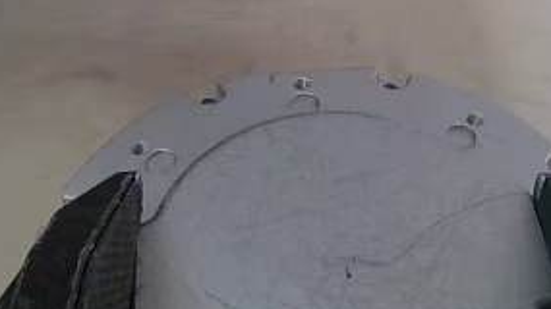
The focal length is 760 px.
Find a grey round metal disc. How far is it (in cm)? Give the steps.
Location: (347, 280)
Edges: (140, 284), (550, 273)
Size in pixels = sqrt((550 - 140)^2 + (284 - 273)^2) = 410 px
Actual size ≈ 5.2 cm
Distance from the camera = focal length * actual size / size in pixels = 760 * 5.2 / 410 = 9.6 cm
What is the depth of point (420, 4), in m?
0.191
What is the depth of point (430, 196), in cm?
10.4
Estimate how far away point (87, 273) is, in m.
0.081
